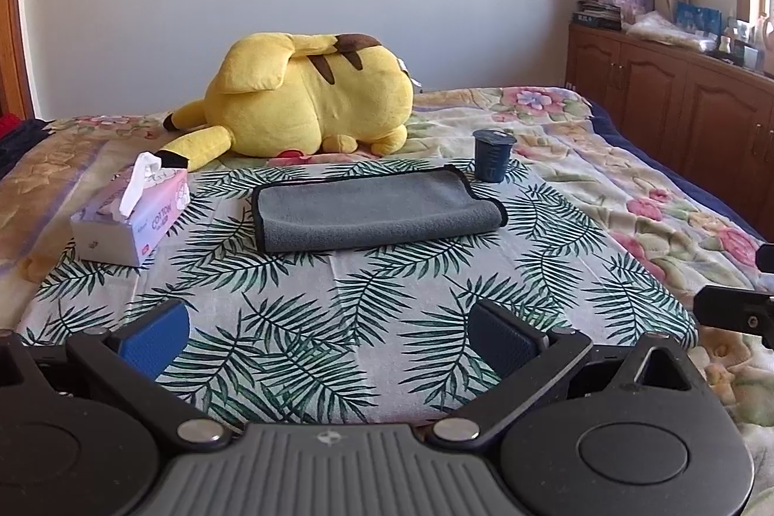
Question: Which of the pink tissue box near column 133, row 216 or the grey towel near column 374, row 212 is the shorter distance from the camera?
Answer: It's the pink tissue box.

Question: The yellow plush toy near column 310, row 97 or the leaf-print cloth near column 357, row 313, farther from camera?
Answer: I think the yellow plush toy.

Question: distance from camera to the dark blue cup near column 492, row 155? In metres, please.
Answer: Maybe 0.605 metres.

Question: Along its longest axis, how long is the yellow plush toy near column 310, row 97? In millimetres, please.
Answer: I'd guess 377 millimetres.

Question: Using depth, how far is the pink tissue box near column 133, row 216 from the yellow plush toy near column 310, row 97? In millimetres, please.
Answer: Roughly 421 millimetres.

